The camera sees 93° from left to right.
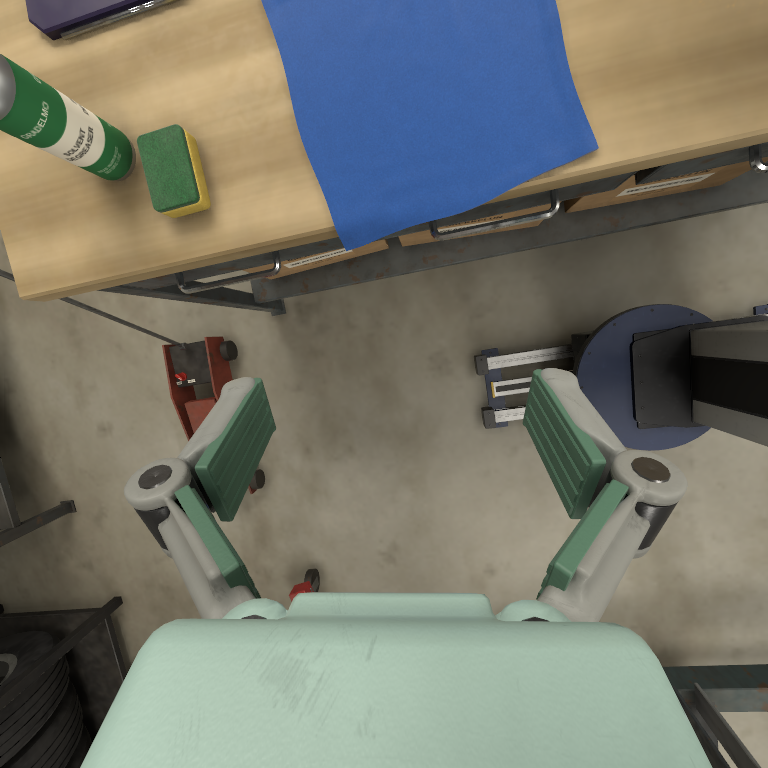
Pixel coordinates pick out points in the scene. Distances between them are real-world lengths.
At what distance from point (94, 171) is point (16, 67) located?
0.120 metres

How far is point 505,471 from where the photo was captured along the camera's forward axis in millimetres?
1398

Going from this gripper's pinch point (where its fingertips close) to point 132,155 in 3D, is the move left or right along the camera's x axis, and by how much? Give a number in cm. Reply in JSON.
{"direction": "left", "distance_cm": 34.6}

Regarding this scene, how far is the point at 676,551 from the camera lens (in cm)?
135.4

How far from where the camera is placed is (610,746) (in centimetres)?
3.9

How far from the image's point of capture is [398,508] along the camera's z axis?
4.851 feet

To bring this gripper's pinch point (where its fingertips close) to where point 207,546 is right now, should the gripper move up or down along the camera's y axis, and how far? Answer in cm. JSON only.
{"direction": "down", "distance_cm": 2.9}

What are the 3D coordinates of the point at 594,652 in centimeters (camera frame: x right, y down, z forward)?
(2.7, 3.4, 4.6)

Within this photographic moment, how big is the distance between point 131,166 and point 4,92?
0.149m

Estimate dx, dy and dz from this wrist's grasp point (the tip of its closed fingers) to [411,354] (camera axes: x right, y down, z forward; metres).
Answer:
(0.101, -0.119, 1.247)

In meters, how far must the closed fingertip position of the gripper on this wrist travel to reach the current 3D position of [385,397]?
1.286

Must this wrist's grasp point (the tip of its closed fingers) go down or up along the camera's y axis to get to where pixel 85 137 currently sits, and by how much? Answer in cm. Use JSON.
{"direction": "up", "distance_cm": 29.7}

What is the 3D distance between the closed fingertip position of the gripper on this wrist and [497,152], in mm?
433

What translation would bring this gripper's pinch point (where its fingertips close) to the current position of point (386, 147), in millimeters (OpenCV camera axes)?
(-1, -301, 314)

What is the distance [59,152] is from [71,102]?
0.056 m

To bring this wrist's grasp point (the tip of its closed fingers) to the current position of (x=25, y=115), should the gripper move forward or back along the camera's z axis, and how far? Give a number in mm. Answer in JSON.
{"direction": "forward", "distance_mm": 233}

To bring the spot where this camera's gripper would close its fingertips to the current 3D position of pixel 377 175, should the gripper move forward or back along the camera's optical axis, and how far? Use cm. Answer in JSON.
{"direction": "forward", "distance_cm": 32.0}

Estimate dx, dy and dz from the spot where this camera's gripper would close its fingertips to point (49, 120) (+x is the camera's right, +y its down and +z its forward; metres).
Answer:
(-0.364, -0.289, 0.252)

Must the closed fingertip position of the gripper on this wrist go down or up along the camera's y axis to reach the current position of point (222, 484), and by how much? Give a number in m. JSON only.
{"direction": "down", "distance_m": 0.023}

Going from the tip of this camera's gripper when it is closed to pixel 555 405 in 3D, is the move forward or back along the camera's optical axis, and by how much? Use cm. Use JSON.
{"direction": "back", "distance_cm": 2.6}
